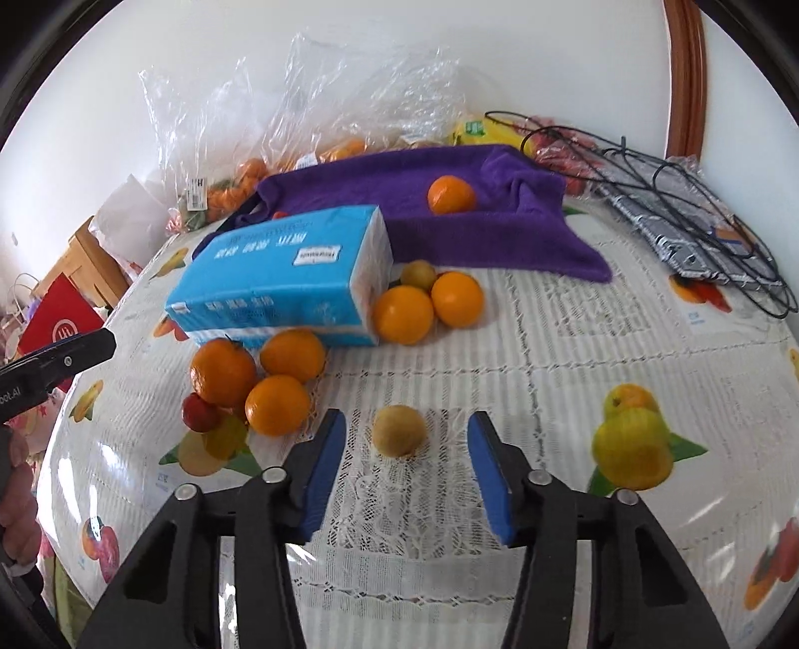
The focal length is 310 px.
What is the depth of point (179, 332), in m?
0.241
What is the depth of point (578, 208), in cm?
26.3
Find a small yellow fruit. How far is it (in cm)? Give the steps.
Pixel: (398, 430)
Endpoints: (371, 431), (427, 431)
Span in the image = 427 - 371 = 56 px
True span ≈ 2.6 cm
Depth = focal length · true span / span in the image = 310 · 2.6 / 56 = 14.4 cm
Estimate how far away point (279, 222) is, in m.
0.200
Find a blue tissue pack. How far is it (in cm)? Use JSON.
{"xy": [284, 279], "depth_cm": 15.8}
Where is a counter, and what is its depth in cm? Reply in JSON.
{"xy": [574, 349], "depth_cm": 16.6}
